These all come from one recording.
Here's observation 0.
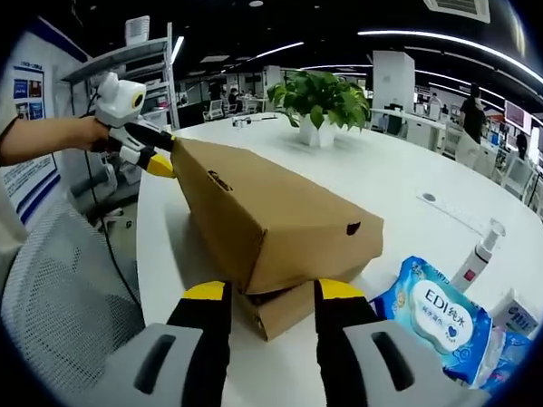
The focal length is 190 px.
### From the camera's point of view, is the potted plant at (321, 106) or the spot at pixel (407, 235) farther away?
potted plant at (321, 106)

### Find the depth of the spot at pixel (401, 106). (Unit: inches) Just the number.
143.7

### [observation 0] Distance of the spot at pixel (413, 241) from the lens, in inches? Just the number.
10.0

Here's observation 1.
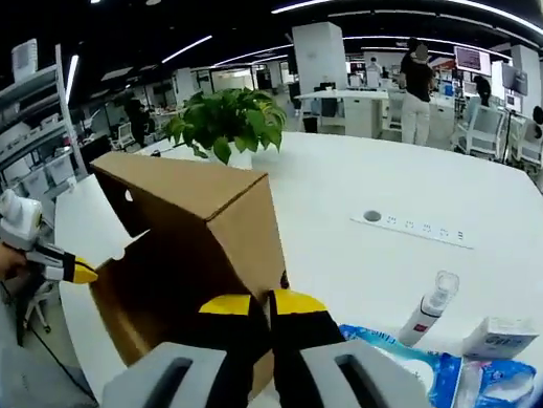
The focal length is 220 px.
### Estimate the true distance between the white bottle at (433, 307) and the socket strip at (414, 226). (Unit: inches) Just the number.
10.6

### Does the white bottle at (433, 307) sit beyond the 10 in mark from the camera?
nope

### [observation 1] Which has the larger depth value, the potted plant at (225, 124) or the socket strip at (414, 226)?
potted plant

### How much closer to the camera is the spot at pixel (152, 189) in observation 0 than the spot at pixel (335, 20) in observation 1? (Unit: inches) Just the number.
136.5

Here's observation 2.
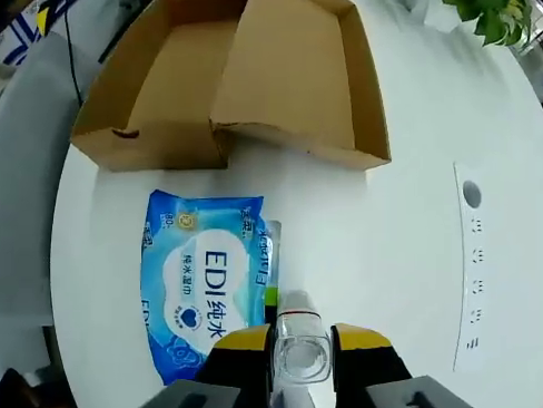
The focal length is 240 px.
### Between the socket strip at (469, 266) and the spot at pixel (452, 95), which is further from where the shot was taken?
spot at pixel (452, 95)

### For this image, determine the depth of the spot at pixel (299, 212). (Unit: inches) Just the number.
9.0

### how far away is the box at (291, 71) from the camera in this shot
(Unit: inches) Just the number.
8.3

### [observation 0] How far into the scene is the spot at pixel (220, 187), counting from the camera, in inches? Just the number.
4.6

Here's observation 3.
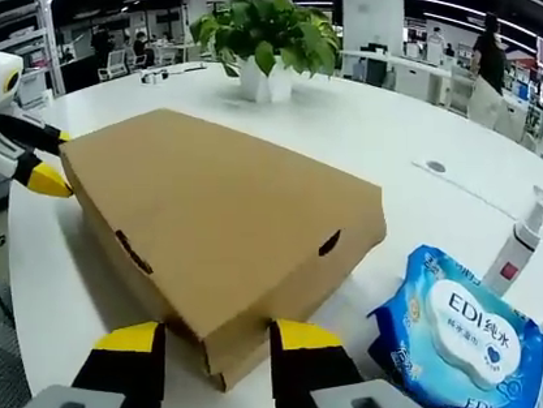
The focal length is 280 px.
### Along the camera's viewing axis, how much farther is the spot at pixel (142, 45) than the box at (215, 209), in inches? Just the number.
183.3

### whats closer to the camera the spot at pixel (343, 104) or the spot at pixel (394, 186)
spot at pixel (394, 186)

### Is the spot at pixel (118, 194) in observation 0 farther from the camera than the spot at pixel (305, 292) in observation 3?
yep

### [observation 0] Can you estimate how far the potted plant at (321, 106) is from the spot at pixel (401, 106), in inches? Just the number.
195.9

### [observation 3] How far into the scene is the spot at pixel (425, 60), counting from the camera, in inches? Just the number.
158.8

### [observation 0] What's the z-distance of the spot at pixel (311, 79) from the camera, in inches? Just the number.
19.3

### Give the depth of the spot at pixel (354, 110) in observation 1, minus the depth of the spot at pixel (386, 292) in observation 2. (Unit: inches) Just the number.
97.9

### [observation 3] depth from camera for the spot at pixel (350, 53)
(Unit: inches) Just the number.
124.2

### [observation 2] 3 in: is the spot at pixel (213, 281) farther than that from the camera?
yep

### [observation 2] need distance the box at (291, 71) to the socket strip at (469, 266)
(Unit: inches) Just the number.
12.3

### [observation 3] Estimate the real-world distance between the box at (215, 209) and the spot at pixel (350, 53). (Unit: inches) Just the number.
148.8

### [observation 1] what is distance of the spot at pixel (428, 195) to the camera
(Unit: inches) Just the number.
18.3

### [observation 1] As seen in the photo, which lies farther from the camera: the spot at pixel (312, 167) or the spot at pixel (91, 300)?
spot at pixel (312, 167)

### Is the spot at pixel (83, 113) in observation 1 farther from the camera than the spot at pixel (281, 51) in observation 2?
yep

